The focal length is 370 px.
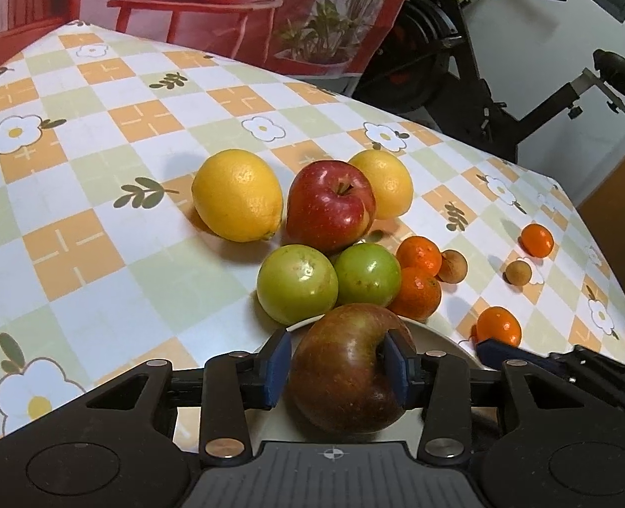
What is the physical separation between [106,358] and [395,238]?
0.241 m

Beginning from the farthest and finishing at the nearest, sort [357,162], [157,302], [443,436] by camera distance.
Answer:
[357,162] > [157,302] > [443,436]

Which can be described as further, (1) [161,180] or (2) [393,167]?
(2) [393,167]

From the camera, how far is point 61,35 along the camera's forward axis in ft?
1.127

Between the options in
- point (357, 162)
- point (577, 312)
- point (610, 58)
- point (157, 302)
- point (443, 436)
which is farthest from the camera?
point (610, 58)

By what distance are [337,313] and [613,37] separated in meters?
1.522

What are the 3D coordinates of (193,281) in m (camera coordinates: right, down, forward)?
(-0.073, 0.017, 0.222)

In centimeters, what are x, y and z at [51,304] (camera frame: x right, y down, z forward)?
(-15.1, 2.9, 17.5)

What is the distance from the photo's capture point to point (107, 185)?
0.239 metres

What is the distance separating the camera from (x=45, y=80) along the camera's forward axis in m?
0.281

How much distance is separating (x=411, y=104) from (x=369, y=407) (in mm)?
1378

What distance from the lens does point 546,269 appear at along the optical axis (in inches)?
14.95

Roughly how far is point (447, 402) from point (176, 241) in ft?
0.667

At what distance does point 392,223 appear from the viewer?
0.326 meters

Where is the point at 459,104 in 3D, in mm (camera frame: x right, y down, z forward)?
(518, -535, 1183)

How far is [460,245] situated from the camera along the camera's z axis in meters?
0.343

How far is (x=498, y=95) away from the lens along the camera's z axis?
1281 mm

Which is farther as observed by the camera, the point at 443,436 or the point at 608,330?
the point at 608,330

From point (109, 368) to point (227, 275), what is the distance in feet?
0.313

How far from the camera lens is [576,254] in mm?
442

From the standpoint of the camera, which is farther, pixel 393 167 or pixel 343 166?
pixel 393 167

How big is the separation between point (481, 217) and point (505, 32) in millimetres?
1270

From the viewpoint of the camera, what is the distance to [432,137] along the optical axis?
480mm
